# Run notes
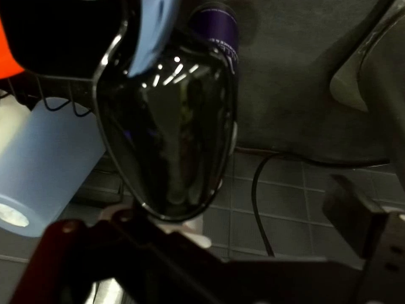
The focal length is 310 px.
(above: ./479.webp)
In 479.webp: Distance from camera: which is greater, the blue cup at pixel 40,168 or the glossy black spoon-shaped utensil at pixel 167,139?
The blue cup
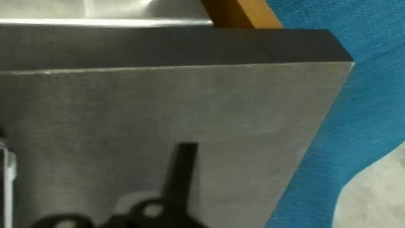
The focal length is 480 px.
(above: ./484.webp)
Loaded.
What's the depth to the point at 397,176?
About 56.2in
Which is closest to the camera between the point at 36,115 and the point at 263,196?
The point at 36,115
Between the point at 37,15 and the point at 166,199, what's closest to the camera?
The point at 166,199
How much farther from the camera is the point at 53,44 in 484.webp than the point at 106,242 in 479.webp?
6.3in
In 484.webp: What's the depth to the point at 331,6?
About 35.8in
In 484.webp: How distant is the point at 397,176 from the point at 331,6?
About 29.2in
